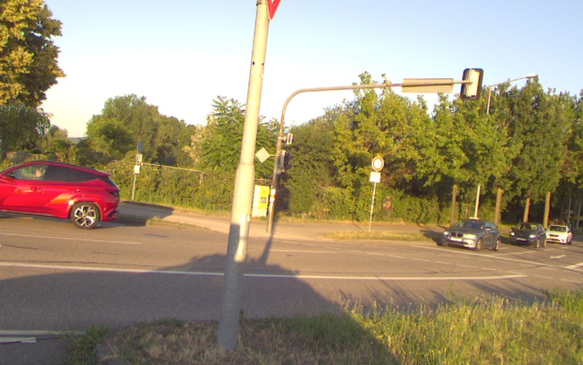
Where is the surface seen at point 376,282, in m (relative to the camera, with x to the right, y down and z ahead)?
(1.68, 1.92, 11.82)

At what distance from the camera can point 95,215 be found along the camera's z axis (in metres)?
15.4

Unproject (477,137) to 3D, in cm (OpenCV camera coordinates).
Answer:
(1005, -231, 3247)

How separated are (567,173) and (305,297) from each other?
56.5m

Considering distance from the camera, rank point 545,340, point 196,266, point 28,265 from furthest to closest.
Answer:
point 196,266 → point 28,265 → point 545,340

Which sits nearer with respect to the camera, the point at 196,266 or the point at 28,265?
the point at 28,265

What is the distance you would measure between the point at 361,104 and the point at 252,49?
28998 millimetres

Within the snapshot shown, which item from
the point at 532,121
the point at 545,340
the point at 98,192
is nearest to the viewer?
the point at 545,340

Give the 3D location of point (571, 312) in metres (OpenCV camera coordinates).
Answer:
(4.16, 1.87, 8.98)

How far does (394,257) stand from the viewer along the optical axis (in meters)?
18.7

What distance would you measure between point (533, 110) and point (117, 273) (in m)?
37.5

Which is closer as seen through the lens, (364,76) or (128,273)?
(128,273)

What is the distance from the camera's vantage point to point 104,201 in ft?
50.7

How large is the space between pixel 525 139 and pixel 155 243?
32.8 meters

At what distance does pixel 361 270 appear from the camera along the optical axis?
1388 centimetres

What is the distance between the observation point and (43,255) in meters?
9.96

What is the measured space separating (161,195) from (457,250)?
14.7 metres

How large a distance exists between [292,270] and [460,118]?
24.0 m

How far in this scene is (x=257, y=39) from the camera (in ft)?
15.8

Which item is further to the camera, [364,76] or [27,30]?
[364,76]

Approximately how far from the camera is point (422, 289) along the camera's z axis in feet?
38.3

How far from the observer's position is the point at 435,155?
1332 inches

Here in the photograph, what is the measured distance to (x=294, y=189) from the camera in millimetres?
32804
